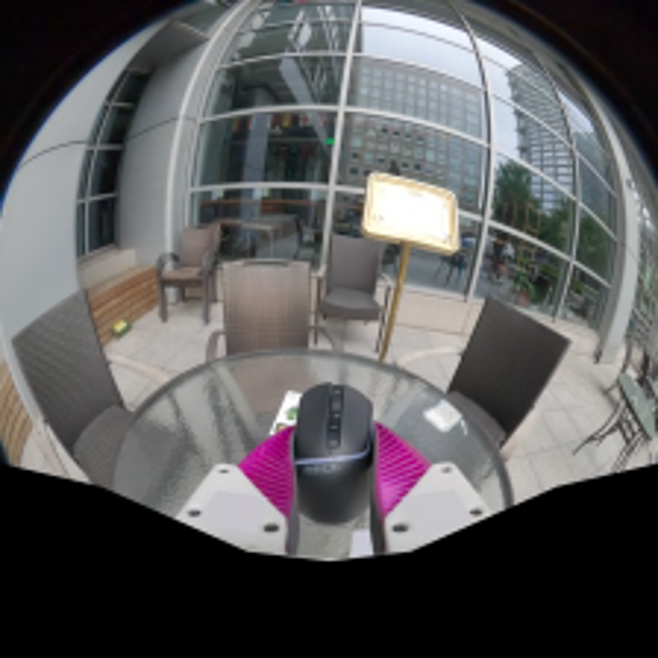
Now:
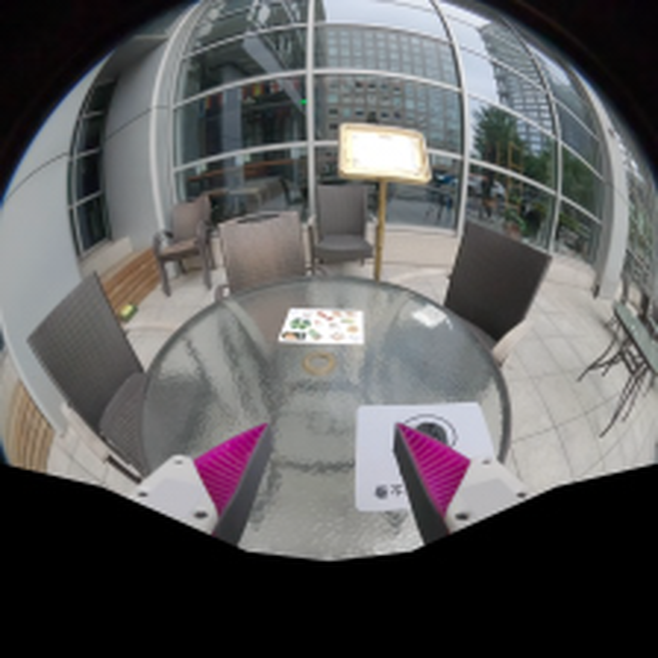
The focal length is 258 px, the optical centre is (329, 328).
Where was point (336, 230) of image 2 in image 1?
[345, 284]
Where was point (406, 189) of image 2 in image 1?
[425, 250]
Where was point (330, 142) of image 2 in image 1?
[351, 188]
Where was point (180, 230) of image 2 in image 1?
[187, 256]
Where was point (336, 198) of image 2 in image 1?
[350, 250]
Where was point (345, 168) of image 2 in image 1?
[368, 227]
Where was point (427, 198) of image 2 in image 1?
[439, 256]
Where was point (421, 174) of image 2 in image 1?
[449, 242]
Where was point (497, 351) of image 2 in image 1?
[506, 448]
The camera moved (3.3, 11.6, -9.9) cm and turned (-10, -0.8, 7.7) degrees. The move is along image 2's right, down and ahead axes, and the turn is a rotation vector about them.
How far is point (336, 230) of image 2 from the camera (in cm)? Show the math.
In image 1: (345, 284)
Lens distortion: small
Corrected for the turn = (345, 284) rotated by (10, 0.8, -7.7) degrees = (340, 234)
Disparity in x = 340 - 336 = 4 px, too small to triangulate
Depth ≈ 252.7 cm
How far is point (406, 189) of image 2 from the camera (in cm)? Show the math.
In image 1: (425, 250)
Lens distortion: too large to triangulate
Depth ≈ 269.8 cm
